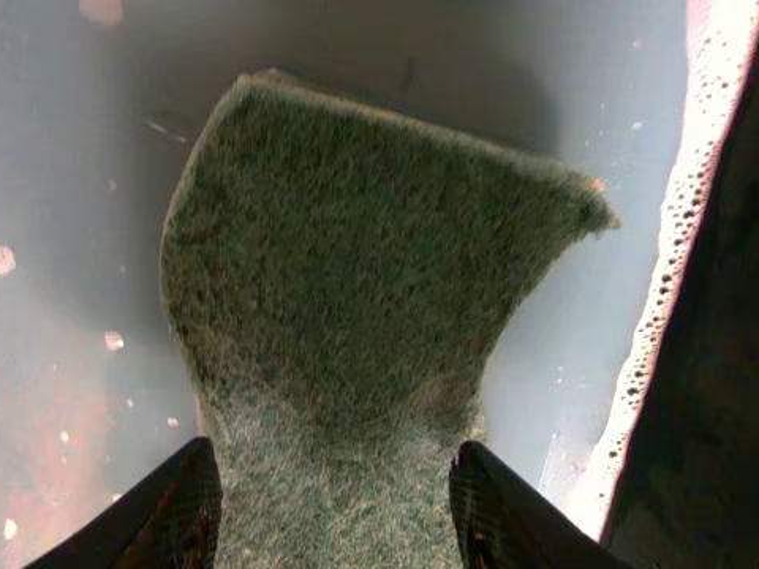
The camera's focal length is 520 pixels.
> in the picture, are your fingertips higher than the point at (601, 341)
No
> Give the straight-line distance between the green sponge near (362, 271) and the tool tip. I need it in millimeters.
About 37 millimeters
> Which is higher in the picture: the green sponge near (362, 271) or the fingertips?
The green sponge near (362, 271)
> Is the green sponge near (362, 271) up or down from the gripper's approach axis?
Up
